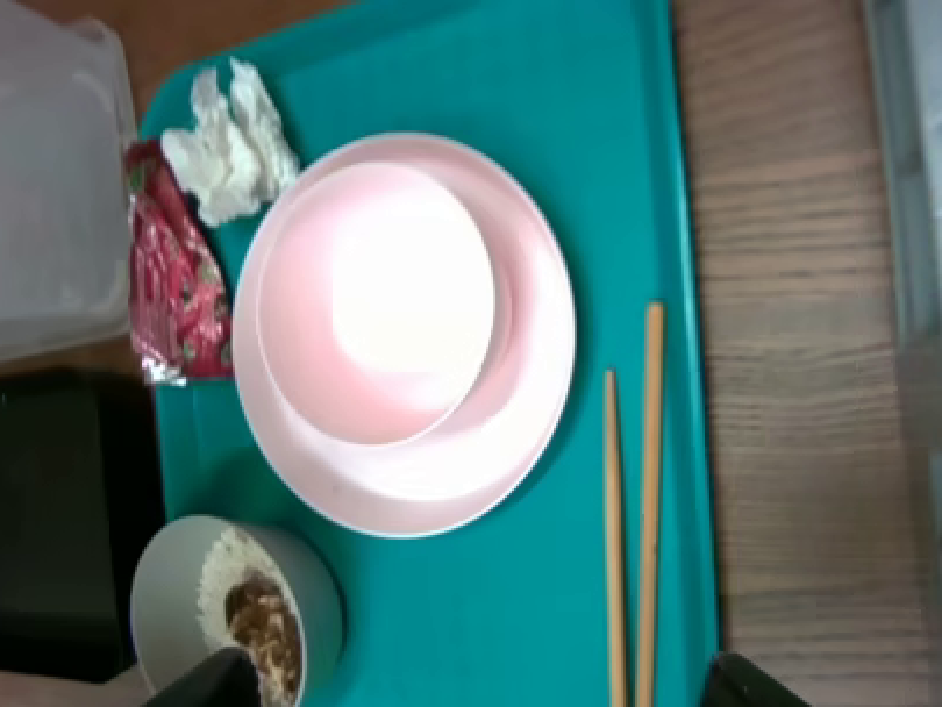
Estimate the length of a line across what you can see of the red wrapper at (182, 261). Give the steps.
Real span ~ 4.5 cm
Edge pixels: (130, 264), (214, 260)
Span in pixels = sqrt((214 - 130)**2 + (264 - 260)**2) = 84 px
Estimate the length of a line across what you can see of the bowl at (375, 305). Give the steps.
Real span ~ 12.1 cm
Edge pixels: (375, 163), (375, 443)
Span in pixels = 443 - 163 = 280 px
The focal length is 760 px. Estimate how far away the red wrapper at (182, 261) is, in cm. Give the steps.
Distance from the camera = focal length * real span / span in pixels = 760 * 4.5 / 84 = 40.7 cm
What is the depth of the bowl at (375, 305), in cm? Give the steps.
Distance from the camera = focal length * real span / span in pixels = 760 * 12.1 / 280 = 32.8 cm
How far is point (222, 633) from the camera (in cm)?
42.0
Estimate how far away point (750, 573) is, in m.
0.306
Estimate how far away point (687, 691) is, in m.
0.317
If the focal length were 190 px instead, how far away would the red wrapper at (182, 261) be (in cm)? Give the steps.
Distance from the camera = focal length * real span / span in pixels = 190 * 4.5 / 84 = 10.2 cm
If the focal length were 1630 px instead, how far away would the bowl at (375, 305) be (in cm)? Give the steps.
Distance from the camera = focal length * real span / span in pixels = 1630 * 12.1 / 280 = 70.4 cm
